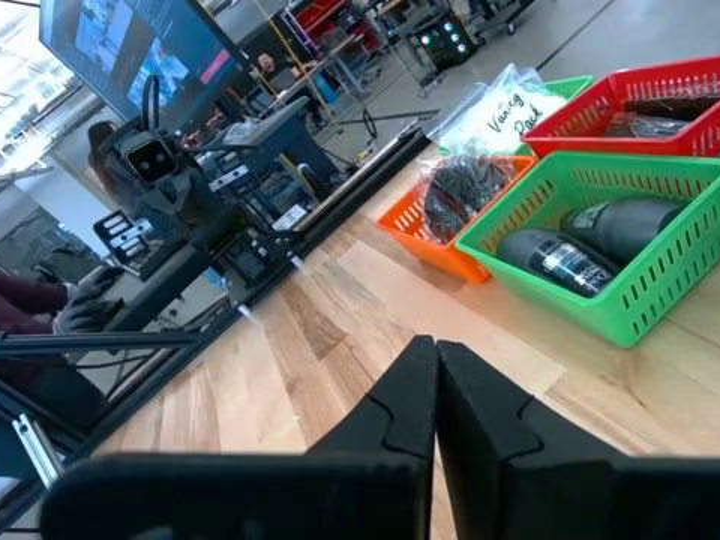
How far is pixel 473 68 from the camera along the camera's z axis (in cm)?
431.2

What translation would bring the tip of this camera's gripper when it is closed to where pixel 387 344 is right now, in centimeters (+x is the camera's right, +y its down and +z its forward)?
(0.8, 4.8, 32.8)

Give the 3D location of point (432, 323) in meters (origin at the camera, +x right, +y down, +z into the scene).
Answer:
(0.063, 0.046, 0.415)

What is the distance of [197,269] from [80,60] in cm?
69.4

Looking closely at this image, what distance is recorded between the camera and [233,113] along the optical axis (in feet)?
4.209

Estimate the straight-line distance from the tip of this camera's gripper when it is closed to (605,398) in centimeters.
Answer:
19.6

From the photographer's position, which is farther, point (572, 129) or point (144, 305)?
point (144, 305)

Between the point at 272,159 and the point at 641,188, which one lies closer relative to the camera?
the point at 641,188

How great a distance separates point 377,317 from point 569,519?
441mm

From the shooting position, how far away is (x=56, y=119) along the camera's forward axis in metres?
4.379

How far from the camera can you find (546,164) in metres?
0.370

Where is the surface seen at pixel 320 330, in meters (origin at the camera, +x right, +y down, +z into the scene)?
(-0.043, 0.067, 0.541)

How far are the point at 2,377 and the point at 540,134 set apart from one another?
0.749 m

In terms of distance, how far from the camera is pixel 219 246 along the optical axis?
0.739 m

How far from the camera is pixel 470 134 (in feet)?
1.646

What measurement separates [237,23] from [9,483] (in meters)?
4.824

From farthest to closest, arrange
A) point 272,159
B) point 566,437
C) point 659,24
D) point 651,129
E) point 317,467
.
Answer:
1. point 659,24
2. point 272,159
3. point 651,129
4. point 566,437
5. point 317,467

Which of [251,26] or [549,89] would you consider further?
[251,26]

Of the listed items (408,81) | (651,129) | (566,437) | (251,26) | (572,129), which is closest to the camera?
(566,437)

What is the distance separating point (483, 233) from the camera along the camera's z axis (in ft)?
1.212

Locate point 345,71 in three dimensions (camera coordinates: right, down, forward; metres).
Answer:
(-0.141, -2.042, 5.004)

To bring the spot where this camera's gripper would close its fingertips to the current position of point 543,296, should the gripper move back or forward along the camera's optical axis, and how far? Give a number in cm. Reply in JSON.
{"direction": "forward", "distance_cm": 19.4}

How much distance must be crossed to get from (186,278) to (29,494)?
0.496 meters

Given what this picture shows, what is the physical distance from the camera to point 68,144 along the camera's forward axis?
4.464 metres

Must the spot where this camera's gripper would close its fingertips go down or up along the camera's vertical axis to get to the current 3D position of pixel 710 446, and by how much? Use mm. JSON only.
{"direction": "down", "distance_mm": 60}

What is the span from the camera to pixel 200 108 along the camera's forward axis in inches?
44.60

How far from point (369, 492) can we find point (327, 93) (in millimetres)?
5350
